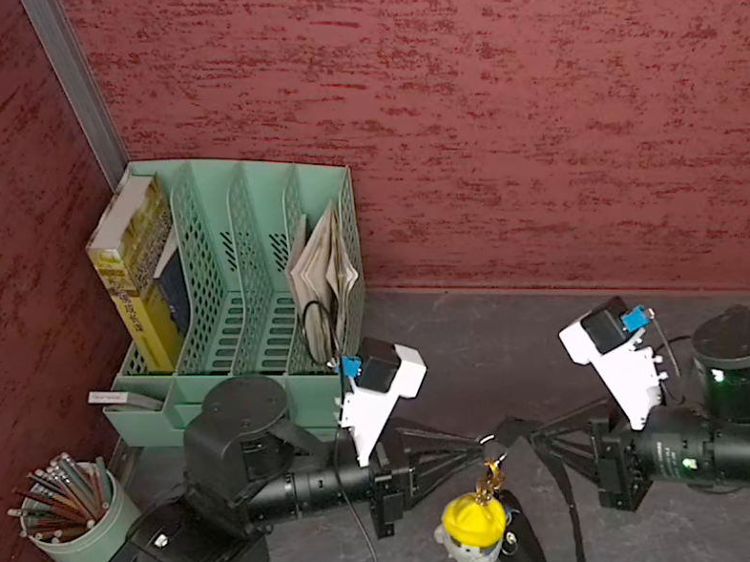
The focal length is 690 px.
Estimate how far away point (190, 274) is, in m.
1.066
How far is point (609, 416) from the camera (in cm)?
51.2
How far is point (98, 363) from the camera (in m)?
1.034
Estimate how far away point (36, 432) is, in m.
0.882
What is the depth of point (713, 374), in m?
0.434
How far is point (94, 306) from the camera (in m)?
1.009
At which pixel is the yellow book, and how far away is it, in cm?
(128, 242), 93.4 cm
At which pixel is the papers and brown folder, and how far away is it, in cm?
(322, 275), 94.1 cm
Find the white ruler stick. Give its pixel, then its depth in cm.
(101, 397), 86.7 cm
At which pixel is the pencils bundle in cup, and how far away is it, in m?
(62, 498), 0.827 m
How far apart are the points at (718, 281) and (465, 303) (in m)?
0.464
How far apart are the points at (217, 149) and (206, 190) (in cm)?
6.4
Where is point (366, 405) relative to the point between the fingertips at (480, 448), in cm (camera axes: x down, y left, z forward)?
-4.2, 8.5, -7.2
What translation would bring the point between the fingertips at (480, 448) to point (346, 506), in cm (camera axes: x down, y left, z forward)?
3.9, 10.5, -4.6
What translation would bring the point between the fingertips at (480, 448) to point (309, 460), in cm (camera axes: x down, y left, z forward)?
0.1, 13.1, -6.0
